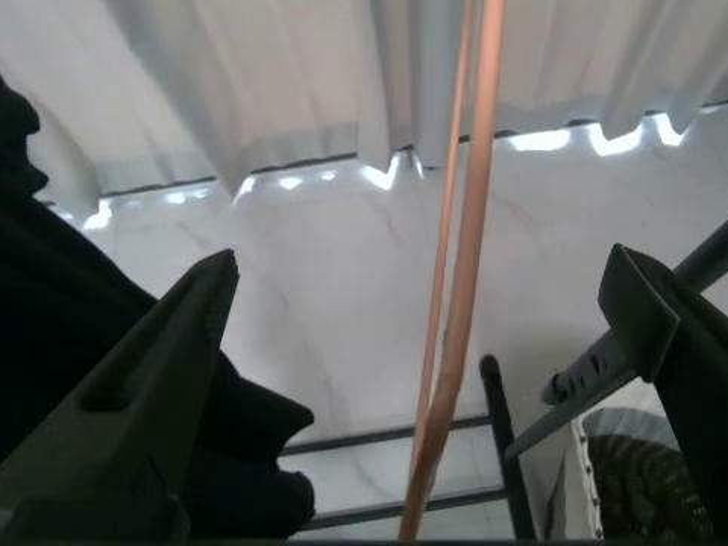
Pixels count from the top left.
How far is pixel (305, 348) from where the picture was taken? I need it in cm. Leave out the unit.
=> 114.3
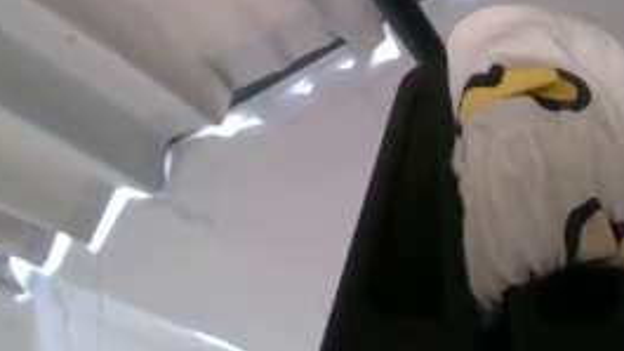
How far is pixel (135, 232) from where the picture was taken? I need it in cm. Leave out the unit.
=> 166.9
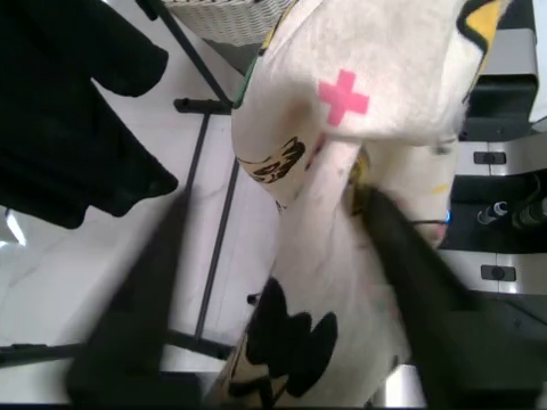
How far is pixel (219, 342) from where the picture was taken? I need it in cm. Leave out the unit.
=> 101.4
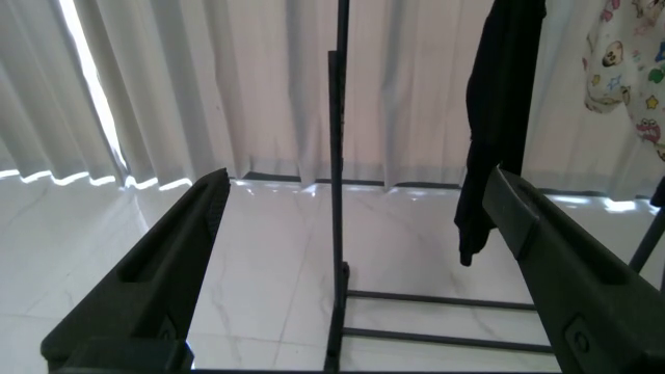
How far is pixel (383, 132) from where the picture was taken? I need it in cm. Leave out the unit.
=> 153.9
